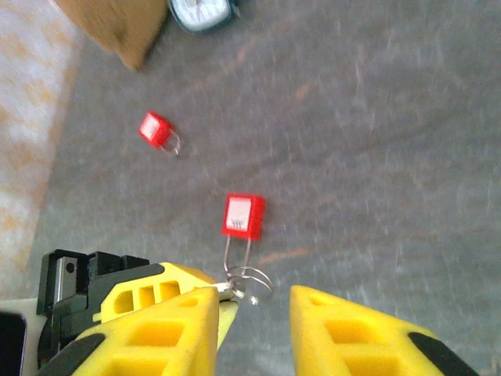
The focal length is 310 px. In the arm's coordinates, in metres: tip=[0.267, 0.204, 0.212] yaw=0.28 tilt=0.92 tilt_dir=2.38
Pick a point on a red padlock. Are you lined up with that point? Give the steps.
Red padlock: pixel (155, 129)
Where the gripper would land if it went straight down: (386, 286)
Offset right in the image ~ -0.270 m
Offset up in the image ~ 0.206 m
Image right, in the arm's axes = (cos(yaw), sin(yaw)) = (cos(0.28), sin(0.28)) = (0.961, 0.276)
Image up, in the arm's axes = (-sin(yaw), cos(yaw)) = (-0.276, 0.961)
Move = offset right * image right + offset up * image up = -0.270 * (0.961, 0.276) + 0.206 * (-0.276, 0.961) = (-0.316, 0.123) m
New position = tip + move = (0.267, 0.204) + (-0.316, 0.123) = (-0.049, 0.327) m
Length of the move = sqrt((-0.316)**2 + 0.123**2) = 0.339 m
Lined up (within 0.02 m)? 0.339 >= 0.02, so no
